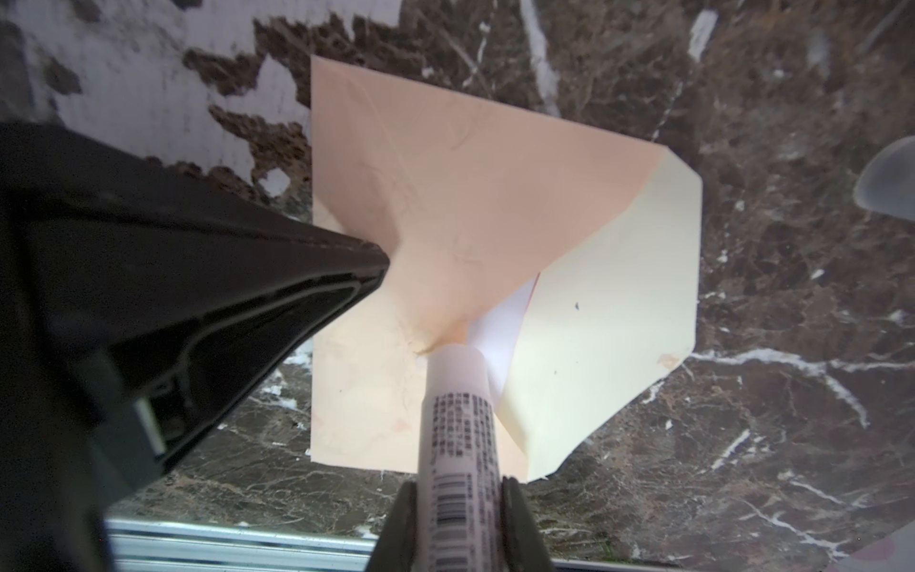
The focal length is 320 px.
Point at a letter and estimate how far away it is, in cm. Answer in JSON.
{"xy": [508, 322], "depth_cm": 13.8}
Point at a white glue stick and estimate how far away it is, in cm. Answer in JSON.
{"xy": [460, 421], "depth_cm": 9.5}
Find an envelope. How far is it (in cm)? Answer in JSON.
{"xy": [446, 198], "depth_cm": 11.1}
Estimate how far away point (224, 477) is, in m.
0.17
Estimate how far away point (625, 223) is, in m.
0.12
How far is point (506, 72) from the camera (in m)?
0.10
